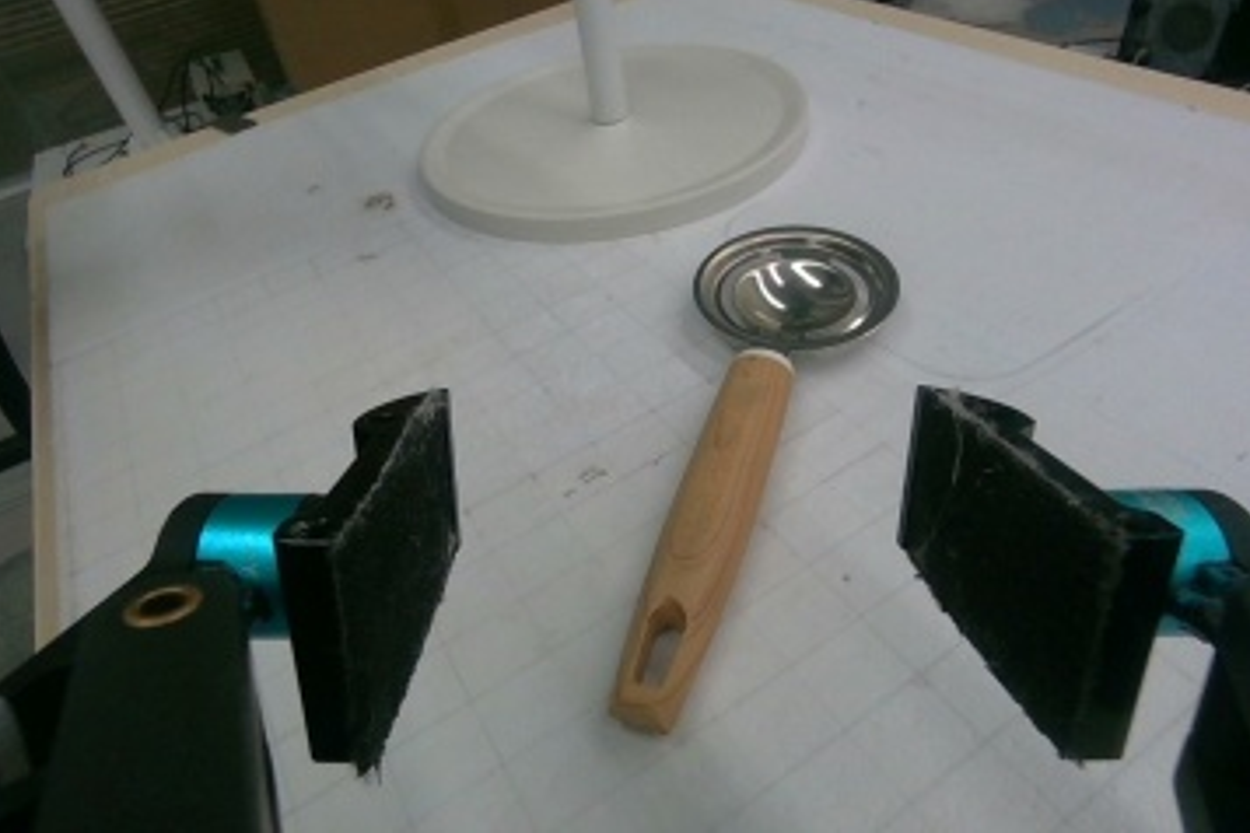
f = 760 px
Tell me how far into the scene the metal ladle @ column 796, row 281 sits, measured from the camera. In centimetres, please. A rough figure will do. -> 28 cm
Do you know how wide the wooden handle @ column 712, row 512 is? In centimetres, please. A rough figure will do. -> 2 cm
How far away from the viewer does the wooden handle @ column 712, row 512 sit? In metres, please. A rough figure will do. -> 0.20 m
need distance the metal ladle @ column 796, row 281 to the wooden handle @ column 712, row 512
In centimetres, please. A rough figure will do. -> 11 cm
